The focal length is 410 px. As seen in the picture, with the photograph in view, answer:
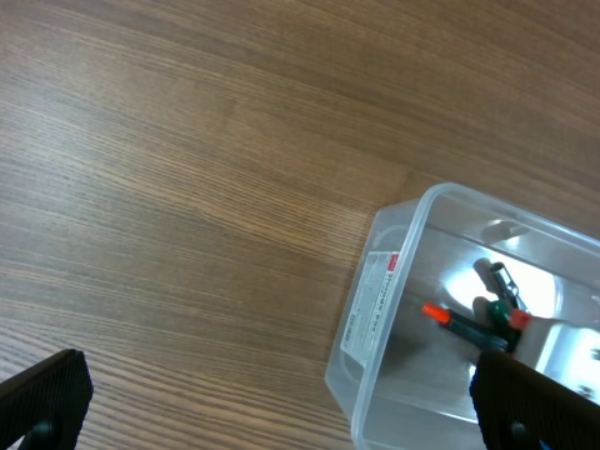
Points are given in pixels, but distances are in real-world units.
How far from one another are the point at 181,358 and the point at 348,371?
13.2 centimetres

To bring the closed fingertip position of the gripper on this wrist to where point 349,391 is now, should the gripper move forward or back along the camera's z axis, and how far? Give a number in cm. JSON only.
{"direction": "forward", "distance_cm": 18.6}

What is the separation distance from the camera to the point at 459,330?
0.367 m

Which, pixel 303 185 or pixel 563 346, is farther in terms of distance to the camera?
pixel 303 185

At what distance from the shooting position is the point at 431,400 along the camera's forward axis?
1.221 feet

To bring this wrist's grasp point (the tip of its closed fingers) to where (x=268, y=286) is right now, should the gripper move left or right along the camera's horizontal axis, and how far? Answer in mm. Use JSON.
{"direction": "left", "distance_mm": 22}

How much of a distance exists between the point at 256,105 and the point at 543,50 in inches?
11.63

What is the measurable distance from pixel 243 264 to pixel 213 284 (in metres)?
0.029

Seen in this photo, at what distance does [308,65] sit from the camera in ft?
1.154

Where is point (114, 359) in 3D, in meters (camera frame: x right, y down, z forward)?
(-0.145, 0.105, 0.309)

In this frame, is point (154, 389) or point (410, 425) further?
point (410, 425)

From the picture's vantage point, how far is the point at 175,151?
324 millimetres

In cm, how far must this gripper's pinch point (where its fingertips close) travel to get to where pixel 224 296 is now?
24.3

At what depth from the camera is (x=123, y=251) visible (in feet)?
1.025

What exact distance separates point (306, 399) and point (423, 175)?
0.223m

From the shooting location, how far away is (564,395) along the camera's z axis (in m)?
0.072

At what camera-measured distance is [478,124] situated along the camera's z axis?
0.390 meters

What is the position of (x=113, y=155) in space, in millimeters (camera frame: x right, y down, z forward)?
(-147, -54, 312)

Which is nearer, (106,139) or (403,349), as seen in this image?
(106,139)

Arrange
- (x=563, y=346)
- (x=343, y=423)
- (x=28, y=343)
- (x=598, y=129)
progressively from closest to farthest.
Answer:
(x=563, y=346), (x=28, y=343), (x=343, y=423), (x=598, y=129)

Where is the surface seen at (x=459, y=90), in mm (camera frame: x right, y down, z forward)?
(149, -126, 386)

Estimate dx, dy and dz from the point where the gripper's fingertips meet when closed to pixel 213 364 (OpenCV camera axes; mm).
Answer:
(-66, 79, 232)

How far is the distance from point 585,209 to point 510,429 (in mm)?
418

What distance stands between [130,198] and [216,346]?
0.452 ft

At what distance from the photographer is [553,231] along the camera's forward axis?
0.952 feet

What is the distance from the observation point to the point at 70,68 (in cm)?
30.6

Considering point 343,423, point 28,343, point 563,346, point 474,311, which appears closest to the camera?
point 563,346
